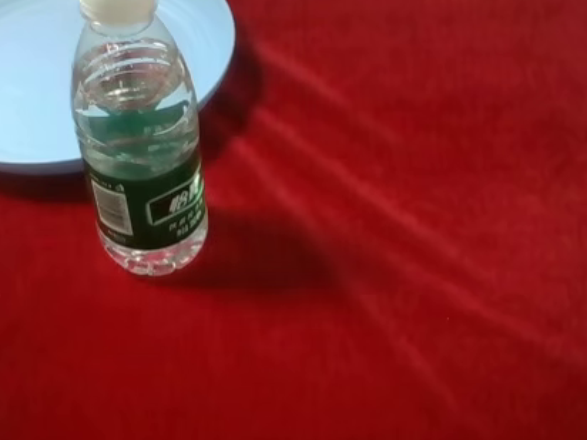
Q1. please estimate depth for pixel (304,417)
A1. 41.7 cm from the camera.

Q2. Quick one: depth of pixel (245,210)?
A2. Estimated at 50.4 cm.

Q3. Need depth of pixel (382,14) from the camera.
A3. Somewhere near 62.5 cm.

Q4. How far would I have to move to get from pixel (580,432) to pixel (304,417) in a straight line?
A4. That's roughly 12.8 cm.

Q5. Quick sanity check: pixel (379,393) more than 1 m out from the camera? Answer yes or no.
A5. No

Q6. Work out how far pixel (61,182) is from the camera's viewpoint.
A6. The camera is 51.7 cm from pixel (61,182).

